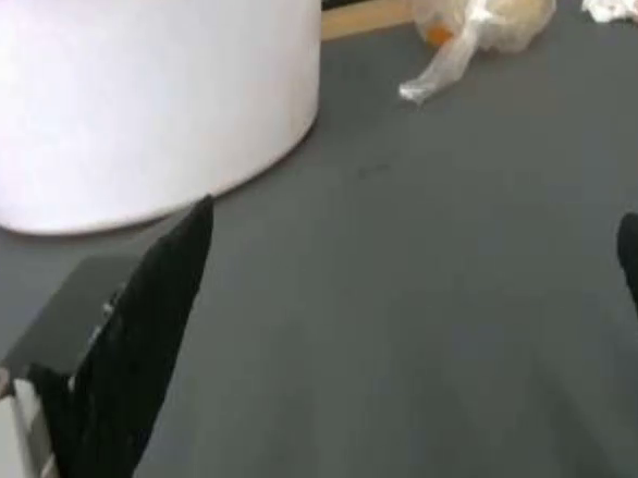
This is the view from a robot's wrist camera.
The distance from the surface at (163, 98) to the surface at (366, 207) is 8.9cm.
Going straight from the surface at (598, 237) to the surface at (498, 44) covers 17.8cm.
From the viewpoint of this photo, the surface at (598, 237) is 18.2cm away.
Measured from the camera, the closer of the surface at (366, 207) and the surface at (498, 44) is the surface at (366, 207).
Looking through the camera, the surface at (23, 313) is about 20.9cm away.
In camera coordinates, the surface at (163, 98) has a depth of 21.9cm.
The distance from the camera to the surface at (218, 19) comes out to 21.6cm.
